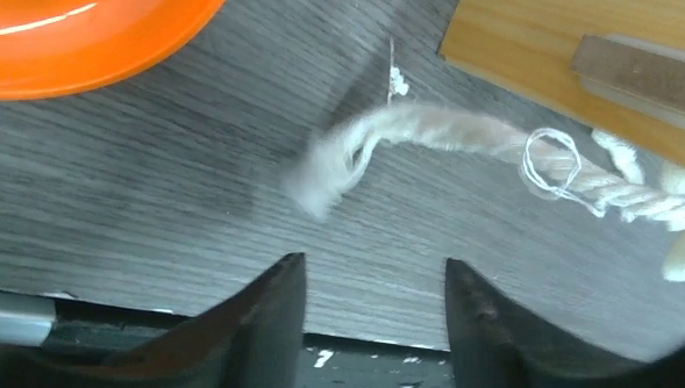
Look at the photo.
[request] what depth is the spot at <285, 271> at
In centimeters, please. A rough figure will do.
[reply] 12 cm.
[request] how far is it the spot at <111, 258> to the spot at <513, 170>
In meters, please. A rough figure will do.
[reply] 0.16 m.
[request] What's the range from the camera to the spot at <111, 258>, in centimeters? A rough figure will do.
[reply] 15 cm.
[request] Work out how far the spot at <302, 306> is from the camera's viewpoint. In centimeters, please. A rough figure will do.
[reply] 14 cm.
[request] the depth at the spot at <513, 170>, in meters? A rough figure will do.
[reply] 0.22 m.
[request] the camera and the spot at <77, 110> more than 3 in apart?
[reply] Yes.
